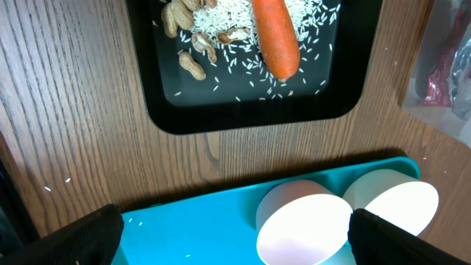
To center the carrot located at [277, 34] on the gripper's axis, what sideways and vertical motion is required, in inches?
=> right by 1.3 in, up by 2.4 in
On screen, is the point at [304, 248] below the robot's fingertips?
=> yes
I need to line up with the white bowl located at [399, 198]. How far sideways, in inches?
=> right by 7.7 in
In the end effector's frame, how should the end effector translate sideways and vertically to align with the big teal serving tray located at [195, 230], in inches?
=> left by 2.0 in, down by 6.7 in
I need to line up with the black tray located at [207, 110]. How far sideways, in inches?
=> left by 1.1 in
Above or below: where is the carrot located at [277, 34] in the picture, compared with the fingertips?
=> above
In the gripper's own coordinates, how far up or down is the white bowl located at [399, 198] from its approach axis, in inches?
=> down by 4.8 in
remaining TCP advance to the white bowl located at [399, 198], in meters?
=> ~0.149 m
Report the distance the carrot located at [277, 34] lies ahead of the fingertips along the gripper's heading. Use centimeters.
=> ~13.1 cm
